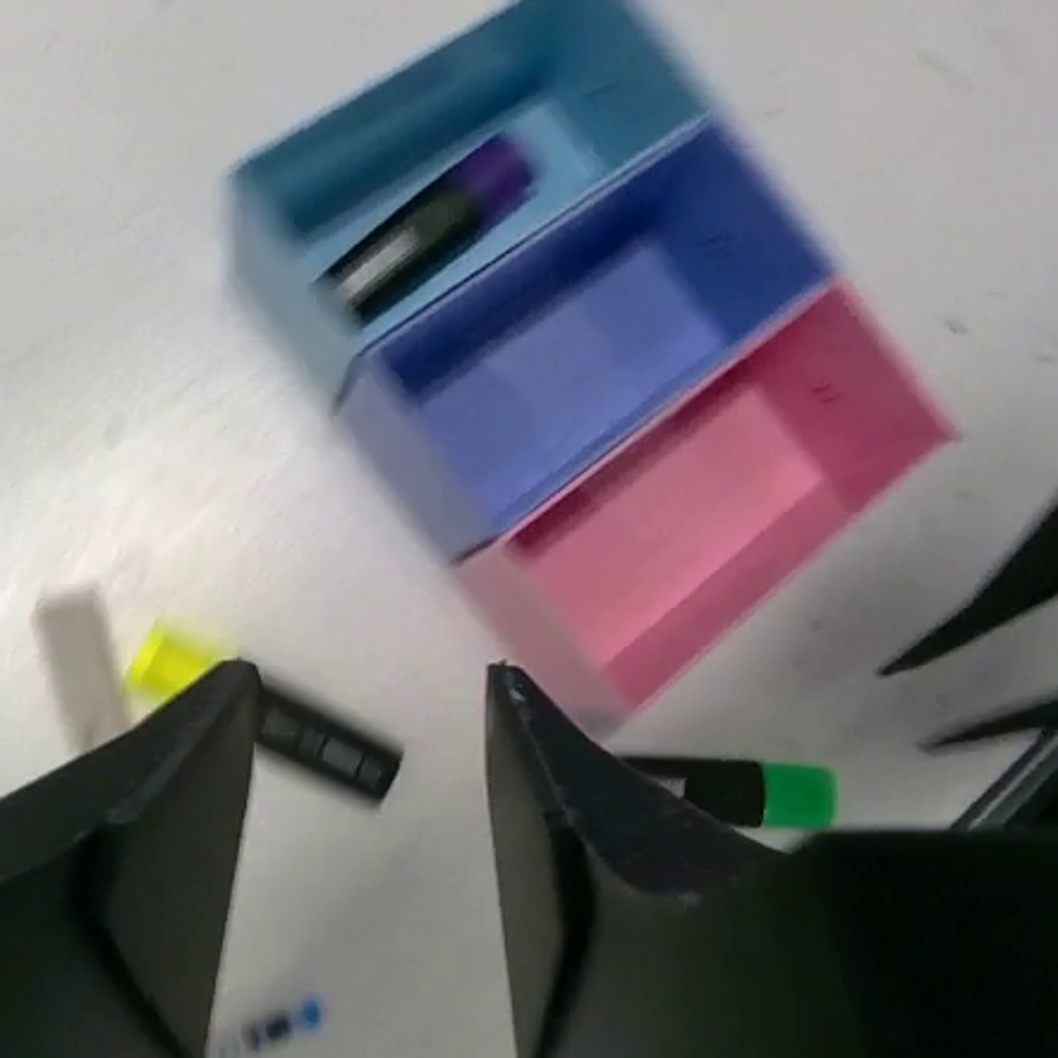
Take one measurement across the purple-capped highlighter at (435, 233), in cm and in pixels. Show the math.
True size ≈ 2.6 cm
Edges: (410, 201), (453, 255)
Size in pixels = √((453 − 410)² + (255 − 201)²) = 69 px
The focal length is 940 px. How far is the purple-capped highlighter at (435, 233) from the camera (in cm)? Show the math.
Depth = focal length × true size / size in pixels = 940 × 2.6 / 69 = 35.4 cm
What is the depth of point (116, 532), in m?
0.351
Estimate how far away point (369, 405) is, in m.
0.326
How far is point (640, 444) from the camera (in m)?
0.391
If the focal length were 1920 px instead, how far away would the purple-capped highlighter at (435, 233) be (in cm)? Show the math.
Depth = focal length × true size / size in pixels = 1920 × 2.6 / 69 = 72.3 cm
